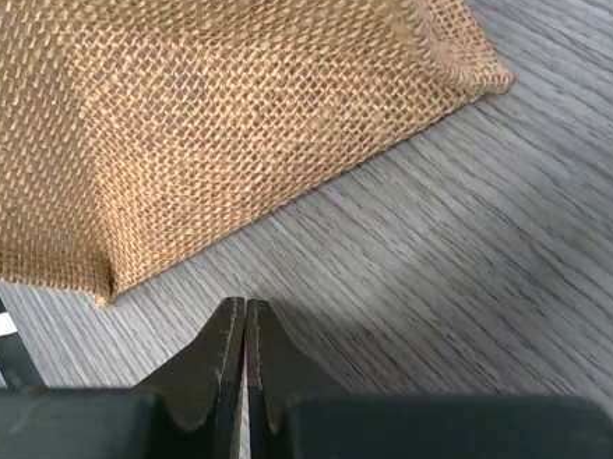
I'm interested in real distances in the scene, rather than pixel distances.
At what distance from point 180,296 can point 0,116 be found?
0.253 ft

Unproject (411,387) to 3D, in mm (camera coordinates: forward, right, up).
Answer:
(131, 25, -37)

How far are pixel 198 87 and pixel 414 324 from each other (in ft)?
0.24

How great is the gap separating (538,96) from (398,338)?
64 millimetres

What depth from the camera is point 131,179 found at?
13.7 centimetres

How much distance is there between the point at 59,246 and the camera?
147 mm

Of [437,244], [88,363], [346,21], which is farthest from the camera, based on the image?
[88,363]

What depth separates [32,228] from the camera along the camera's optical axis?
0.14 metres

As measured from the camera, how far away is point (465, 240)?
0.432ft

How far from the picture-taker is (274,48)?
0.12 m

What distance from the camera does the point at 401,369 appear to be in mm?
133

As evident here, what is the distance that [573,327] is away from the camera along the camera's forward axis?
0.388 feet

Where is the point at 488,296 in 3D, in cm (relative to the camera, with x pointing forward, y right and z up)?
(12.7, 4.1, -1.5)

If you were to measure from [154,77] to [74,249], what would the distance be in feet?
0.20

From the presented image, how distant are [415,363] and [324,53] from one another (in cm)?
7.4

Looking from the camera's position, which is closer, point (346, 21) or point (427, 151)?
point (346, 21)

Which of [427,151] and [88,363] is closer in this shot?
[427,151]

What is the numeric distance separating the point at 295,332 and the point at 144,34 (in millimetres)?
83

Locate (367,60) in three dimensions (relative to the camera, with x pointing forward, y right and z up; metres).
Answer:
(0.124, 0.013, 0.037)

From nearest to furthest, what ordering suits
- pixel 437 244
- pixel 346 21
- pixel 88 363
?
pixel 346 21, pixel 437 244, pixel 88 363

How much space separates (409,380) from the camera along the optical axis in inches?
5.18

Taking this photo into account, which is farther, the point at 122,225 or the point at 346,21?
the point at 122,225

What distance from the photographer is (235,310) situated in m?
0.13
